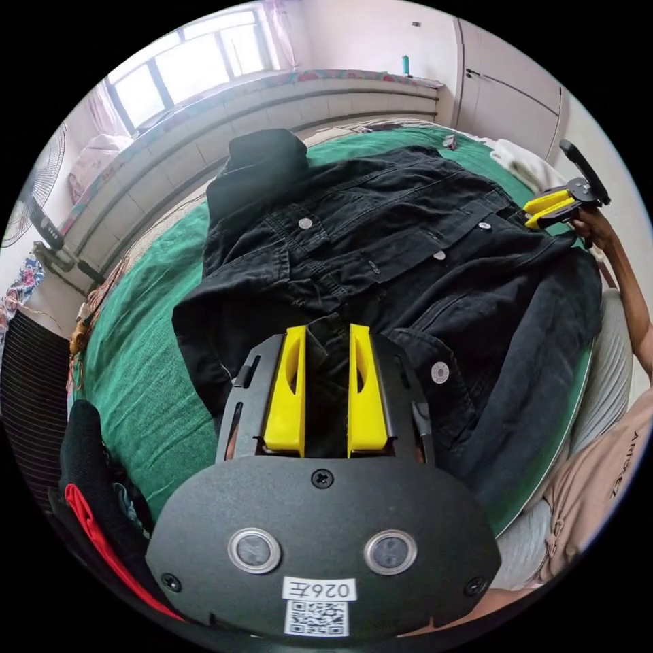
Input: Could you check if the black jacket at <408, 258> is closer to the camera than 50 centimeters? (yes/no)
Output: Yes.
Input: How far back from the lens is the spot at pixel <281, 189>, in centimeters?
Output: The spot at pixel <281, 189> sits about 26.4 centimeters away.
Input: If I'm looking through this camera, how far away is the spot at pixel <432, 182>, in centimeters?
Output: About 23.9 centimeters from the camera.
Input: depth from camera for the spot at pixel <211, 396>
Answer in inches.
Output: It's about 6.5 inches away.
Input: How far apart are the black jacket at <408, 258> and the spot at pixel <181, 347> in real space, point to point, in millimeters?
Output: Roughly 271 millimeters.
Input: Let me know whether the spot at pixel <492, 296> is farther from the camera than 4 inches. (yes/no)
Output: Yes.
